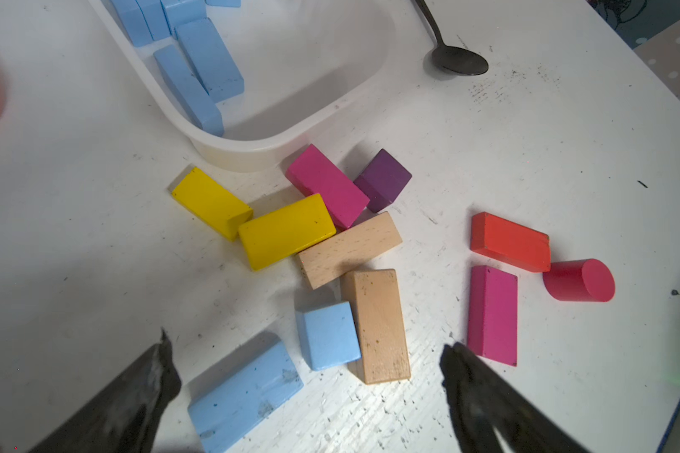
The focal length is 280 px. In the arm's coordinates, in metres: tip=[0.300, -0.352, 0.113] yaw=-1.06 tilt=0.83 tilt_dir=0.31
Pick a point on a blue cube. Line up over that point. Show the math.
Blue cube: pixel (328, 336)
Spot straight below the gripper: (274, 329)
Offset right in the image ≈ 0.028 m
Offset up in the image ≈ -0.001 m
Image right, in the arm's axes = (cos(yaw), sin(yaw)) = (cos(-1.06), sin(-1.06)) = (0.489, -0.872)
Image up, in the arm's axes = (-sin(yaw), cos(yaw)) = (0.872, 0.489)
Move = offset right × image right + offset up × image up = 0.028 × (0.489, -0.872) + (-0.001) × (0.872, 0.489) = (0.013, -0.025) m
Target = tip + move = (0.300, -0.352) + (0.013, -0.025) = (0.313, -0.377) m
Length of the move = √(0.013² + (-0.025)²) = 0.028 m
Lined up before the move (within 0.02 m)? 0.028 ≥ 0.02, so no
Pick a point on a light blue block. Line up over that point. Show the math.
Light blue block: pixel (224, 413)
Spot straight below the gripper: (274, 329)
Offset right in the image ≈ -0.027 m
Offset up in the image ≈ -0.039 m
Image right, in the arm's axes = (cos(yaw), sin(yaw)) = (cos(-1.06), sin(-1.06)) = (0.489, -0.872)
Image up, in the arm's axes = (-sin(yaw), cos(yaw)) = (0.872, 0.489)
Move = offset right × image right + offset up × image up = -0.027 × (0.489, -0.872) + (-0.039) × (0.872, 0.489) = (-0.047, 0.004) m
Target = tip + move = (0.300, -0.352) + (-0.047, 0.004) = (0.253, -0.348) m
Length of the move = √((-0.047)² + 0.004²) = 0.047 m
Lined up before the move (within 0.02 m)? 0.047 ≥ 0.02, so no
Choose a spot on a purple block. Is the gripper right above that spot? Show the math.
Purple block: pixel (384, 177)
Spot straight below the gripper: (274, 329)
Offset right in the image ≈ 0.072 m
Offset up in the image ≈ 0.095 m
Image right, in the arm's axes = (cos(yaw), sin(yaw)) = (cos(-1.06), sin(-1.06)) = (0.489, -0.872)
Image up, in the arm's axes = (-sin(yaw), cos(yaw)) = (0.872, 0.489)
Move = offset right × image right + offset up × image up = 0.072 × (0.489, -0.872) + 0.095 × (0.872, 0.489) = (0.118, -0.016) m
Target = tip + move = (0.300, -0.352) + (0.118, -0.016) = (0.418, -0.368) m
Length of the move = √(0.118² + (-0.016)²) = 0.119 m
Lined up (within 0.02 m)? 0.119 ≥ 0.02, so no
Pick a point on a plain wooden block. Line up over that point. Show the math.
Plain wooden block: pixel (370, 289)
Spot straight below the gripper: (274, 329)
Offset right in the image ≈ 0.056 m
Offset up in the image ≈ 0.024 m
Image right, in the arm's axes = (cos(yaw), sin(yaw)) = (cos(-1.06), sin(-1.06)) = (0.489, -0.872)
Image up, in the arm's axes = (-sin(yaw), cos(yaw)) = (0.872, 0.489)
Move = offset right × image right + offset up × image up = 0.056 × (0.489, -0.872) + 0.024 × (0.872, 0.489) = (0.048, -0.037) m
Target = tip + move = (0.300, -0.352) + (0.048, -0.037) = (0.348, -0.389) m
Length of the move = √(0.048² + (-0.037)²) = 0.061 m
Lined up before the move (within 0.02 m)? 0.061 ≥ 0.02, so no
